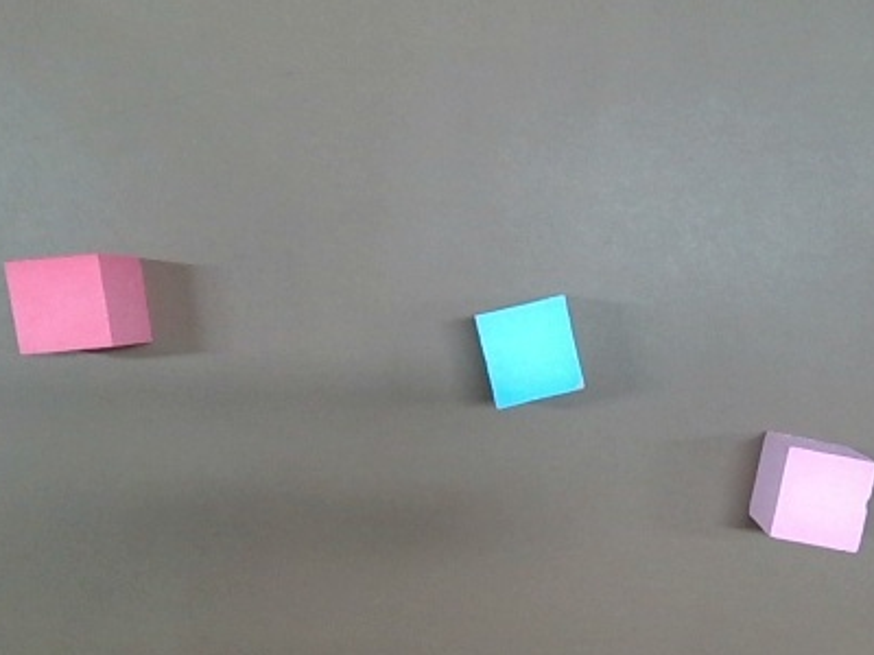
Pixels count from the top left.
Prompt: Width of the light blue block at (527, 337) please. Roughly is fine.
Response: 6 centimeters or so.

Prompt: Find the real distance, not the image one, between the light blue block at (527, 337) and the pink block at (73, 302). Roughly is fine.
Response: Just about 28 centimeters.

Prompt: Depth estimate for the pink block at (73, 302), please. Roughly is fine.
Response: The depth is 52 centimeters.

